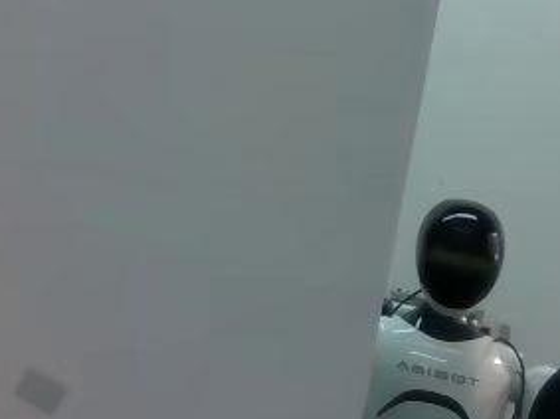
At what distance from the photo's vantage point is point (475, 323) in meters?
2.319

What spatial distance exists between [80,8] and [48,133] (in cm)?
8.8

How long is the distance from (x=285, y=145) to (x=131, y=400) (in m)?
0.190

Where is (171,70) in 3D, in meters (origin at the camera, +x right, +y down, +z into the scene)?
(-0.072, -0.092, 0.792)

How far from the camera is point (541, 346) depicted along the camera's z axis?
2.951 m

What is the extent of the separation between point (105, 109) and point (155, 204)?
0.235ft

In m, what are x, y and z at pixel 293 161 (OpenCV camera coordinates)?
(0.009, -0.032, 0.788)

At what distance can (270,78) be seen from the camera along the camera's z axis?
0.795 meters

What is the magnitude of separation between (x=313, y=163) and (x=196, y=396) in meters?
0.166

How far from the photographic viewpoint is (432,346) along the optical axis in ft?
7.463

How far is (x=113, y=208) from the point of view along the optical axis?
30.62 inches

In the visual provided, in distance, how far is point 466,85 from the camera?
3.008 m

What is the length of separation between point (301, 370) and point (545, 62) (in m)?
2.400

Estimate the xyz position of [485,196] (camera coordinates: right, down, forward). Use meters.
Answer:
(0.496, -0.033, 2.974)

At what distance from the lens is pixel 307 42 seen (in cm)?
80.0

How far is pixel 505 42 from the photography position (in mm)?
3034

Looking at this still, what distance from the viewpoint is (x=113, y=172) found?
781 mm

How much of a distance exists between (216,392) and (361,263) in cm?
12.3
